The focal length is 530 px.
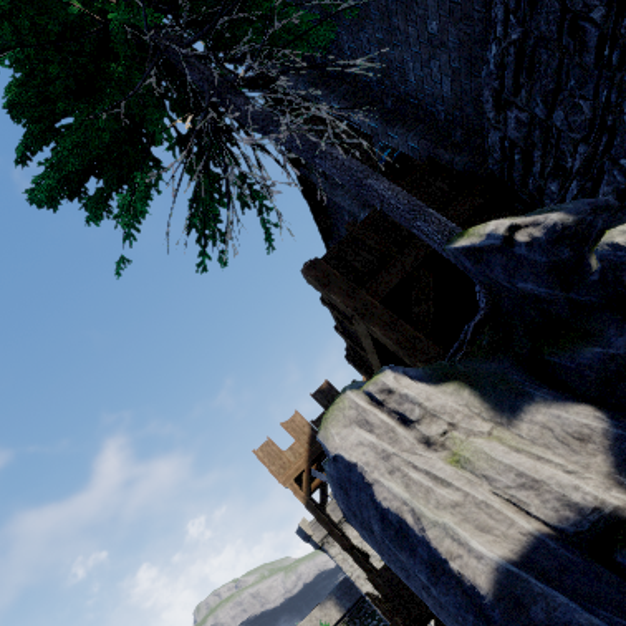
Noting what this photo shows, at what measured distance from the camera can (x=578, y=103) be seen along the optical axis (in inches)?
231

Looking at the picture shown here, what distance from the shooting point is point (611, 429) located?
2967mm

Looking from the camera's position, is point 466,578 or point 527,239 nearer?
point 466,578

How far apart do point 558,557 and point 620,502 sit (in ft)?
1.54

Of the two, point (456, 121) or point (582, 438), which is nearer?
point (582, 438)

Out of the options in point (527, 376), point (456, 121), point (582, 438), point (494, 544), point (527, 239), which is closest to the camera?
point (494, 544)

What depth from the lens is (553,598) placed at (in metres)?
2.34

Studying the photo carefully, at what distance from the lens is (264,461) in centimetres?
2506

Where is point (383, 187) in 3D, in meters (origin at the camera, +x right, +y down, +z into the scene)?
(0.70, -1.20, 5.35)

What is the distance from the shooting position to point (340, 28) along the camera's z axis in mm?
9172

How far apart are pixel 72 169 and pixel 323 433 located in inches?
204

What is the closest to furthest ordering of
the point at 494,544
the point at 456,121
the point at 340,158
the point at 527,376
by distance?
1. the point at 494,544
2. the point at 527,376
3. the point at 340,158
4. the point at 456,121

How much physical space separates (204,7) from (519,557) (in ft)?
21.8

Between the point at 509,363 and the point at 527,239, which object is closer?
the point at 527,239

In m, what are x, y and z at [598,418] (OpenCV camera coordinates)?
(1.68, 0.63, 3.07)

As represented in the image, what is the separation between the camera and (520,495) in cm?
291

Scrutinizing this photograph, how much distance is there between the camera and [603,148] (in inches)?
231

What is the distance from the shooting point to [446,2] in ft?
23.2

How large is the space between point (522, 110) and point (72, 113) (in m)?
5.61

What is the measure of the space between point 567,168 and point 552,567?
5335mm

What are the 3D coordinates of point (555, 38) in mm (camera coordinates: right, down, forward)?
(2468, -2747, 5621)

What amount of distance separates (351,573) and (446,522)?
5590 centimetres

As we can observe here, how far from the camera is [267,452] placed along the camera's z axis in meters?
25.3
